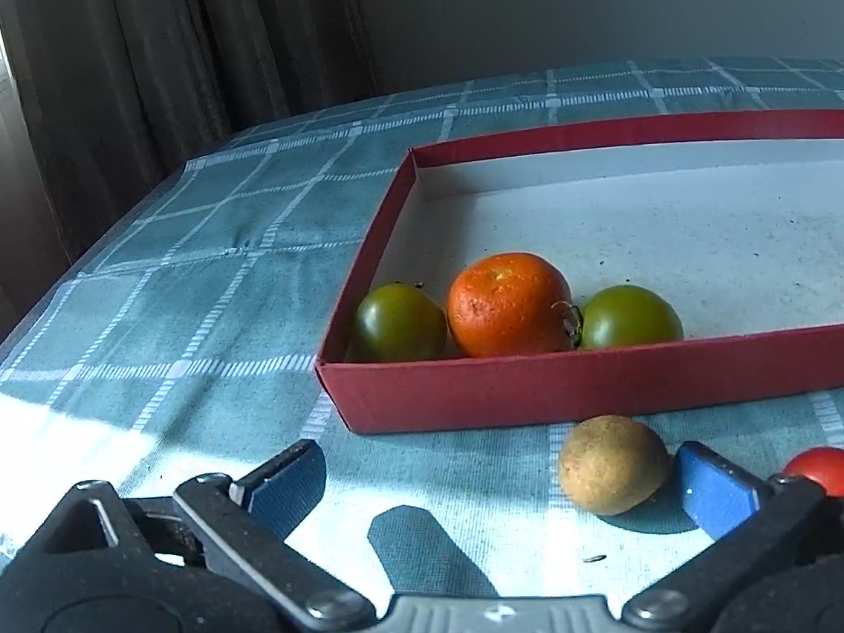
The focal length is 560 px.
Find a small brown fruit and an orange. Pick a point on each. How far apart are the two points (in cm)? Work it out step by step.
Small brown fruit: pixel (614, 461), depth: about 13.7 cm
Orange: pixel (507, 304), depth: about 18.2 cm
Gap in the image plane: about 5.0 cm
Depth gap = 18.2 - 13.7 = 4.5 cm
Straight-line distance = sqrt(gap in the image plane^2 + depth gap^2) = sqrt(5.0^2 + 4.5^2) = 6.7 cm
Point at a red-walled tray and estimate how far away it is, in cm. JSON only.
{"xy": [792, 357], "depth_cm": 15.1}
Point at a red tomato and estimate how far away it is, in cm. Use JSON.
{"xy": [833, 468], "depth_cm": 12.1}
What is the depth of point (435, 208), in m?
0.311
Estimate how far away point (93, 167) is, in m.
0.676
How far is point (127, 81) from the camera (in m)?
0.647
